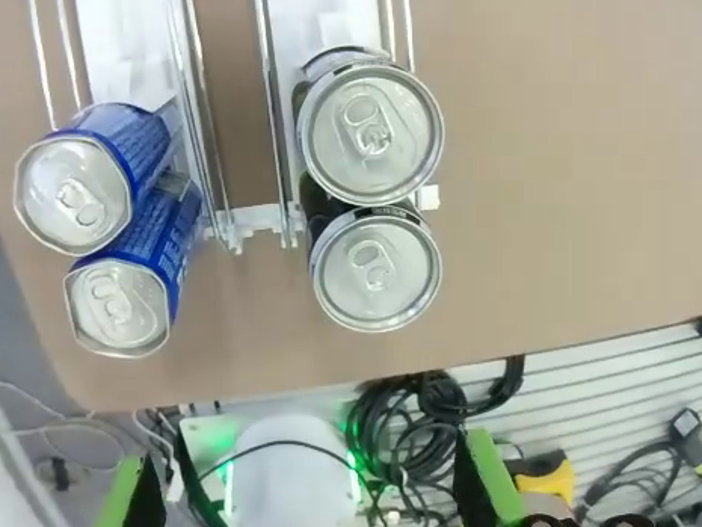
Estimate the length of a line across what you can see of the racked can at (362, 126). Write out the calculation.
Physical span ≈ 5.5 cm
Endpoints: (296, 126), (443, 126)
Span in pixels = 443 − 296 = 147 px
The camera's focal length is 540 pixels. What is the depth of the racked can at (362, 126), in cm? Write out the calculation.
Depth = focal length × physical span ÷ span in pixels = 540 × 5.5 ÷ 147 = 20.2 cm
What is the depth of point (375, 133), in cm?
19.5
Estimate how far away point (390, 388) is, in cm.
58.1
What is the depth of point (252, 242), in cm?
37.1
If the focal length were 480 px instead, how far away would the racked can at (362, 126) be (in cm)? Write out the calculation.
Depth = focal length × physical span ÷ span in pixels = 480 × 5.5 ÷ 147 = 18.0 cm
